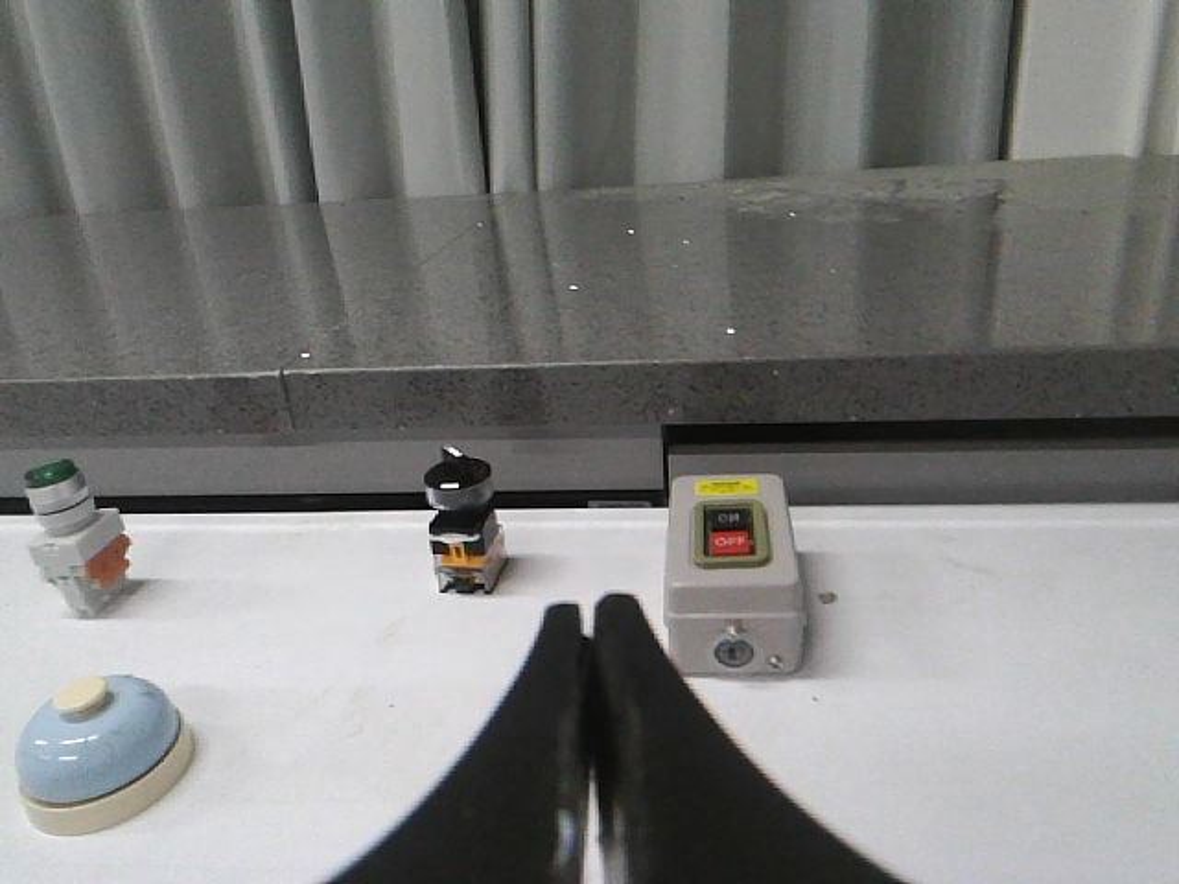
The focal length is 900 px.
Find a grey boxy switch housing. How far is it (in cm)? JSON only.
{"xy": [734, 599], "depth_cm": 37.8}
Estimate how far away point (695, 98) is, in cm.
105.0
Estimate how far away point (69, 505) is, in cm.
46.7
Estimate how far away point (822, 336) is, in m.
0.51
